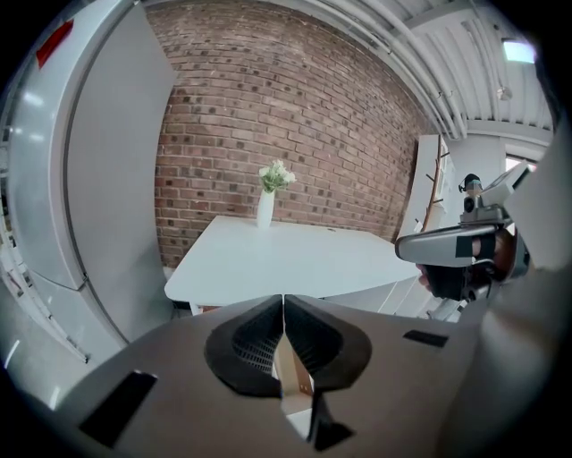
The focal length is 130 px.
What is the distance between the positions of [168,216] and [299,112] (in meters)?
0.996

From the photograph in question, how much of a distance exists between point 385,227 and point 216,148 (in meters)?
1.627

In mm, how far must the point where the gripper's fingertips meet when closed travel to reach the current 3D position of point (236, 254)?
320

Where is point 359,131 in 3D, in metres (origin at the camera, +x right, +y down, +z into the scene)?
(0.560, -0.742, 0.808)

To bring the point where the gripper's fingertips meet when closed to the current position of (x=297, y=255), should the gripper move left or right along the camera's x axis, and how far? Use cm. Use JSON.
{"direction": "right", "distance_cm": 3.3}

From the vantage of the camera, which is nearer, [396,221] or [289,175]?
[289,175]

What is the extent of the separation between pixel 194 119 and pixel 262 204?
0.608m

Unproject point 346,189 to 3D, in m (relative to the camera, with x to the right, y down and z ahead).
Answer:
(0.457, -0.302, 0.939)

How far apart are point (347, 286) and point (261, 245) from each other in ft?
1.016

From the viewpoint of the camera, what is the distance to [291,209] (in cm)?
86.3

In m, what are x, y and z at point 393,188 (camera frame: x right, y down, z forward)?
(1.085, -0.413, 1.110)

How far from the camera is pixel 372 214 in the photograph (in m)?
1.114

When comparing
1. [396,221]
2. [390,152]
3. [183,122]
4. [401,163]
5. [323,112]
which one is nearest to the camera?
[183,122]

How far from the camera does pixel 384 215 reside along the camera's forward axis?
118.3cm

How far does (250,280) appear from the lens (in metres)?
0.295

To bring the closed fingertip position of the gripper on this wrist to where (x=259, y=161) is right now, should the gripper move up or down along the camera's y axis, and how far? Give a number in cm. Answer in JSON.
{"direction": "up", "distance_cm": 43.6}

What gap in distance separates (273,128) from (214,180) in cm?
43.7

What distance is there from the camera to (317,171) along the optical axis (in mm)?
826

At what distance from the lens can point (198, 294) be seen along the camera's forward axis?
0.716 ft

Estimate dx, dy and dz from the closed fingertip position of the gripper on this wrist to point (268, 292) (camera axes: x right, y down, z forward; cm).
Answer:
(-4.4, 8.0, 16.1)

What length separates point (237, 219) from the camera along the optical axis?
0.726 m

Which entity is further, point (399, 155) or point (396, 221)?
point (396, 221)

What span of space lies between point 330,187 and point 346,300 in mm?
798

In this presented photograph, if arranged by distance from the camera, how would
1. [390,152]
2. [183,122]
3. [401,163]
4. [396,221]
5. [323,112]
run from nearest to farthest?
1. [183,122]
2. [323,112]
3. [390,152]
4. [401,163]
5. [396,221]

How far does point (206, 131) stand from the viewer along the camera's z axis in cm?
56.1

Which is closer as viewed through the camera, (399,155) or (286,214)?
(286,214)

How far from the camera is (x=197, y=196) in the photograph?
2.182ft
